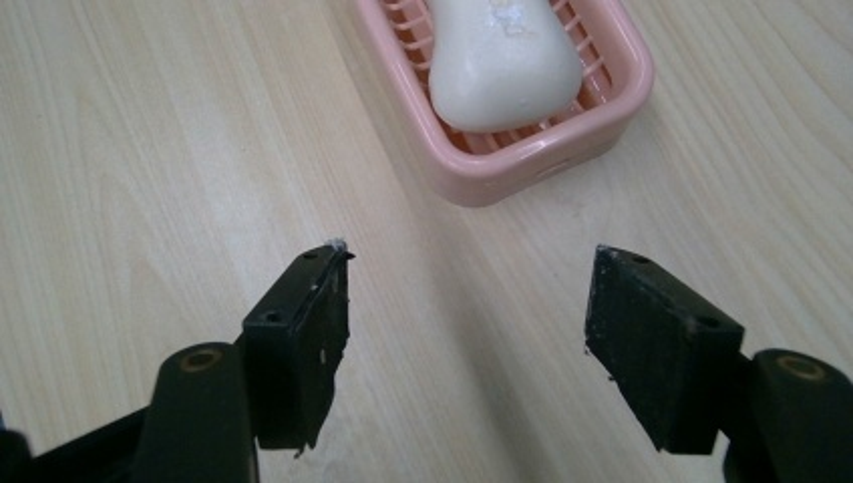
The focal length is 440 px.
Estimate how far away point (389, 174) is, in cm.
18.1
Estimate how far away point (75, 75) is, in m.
0.20
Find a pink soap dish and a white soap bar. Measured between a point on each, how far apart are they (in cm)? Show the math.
Pink soap dish: at (481, 166), depth: about 14.5 cm
White soap bar: at (507, 69), depth: about 13.6 cm
Gap across the image: about 3.0 cm
Depth gap = 14.5 - 13.6 = 0.9 cm
Total distance = sqrt(gap across the image^2 + depth gap^2) = sqrt(3.0^2 + 0.9^2) = 3.1 cm
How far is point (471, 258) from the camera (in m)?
0.17
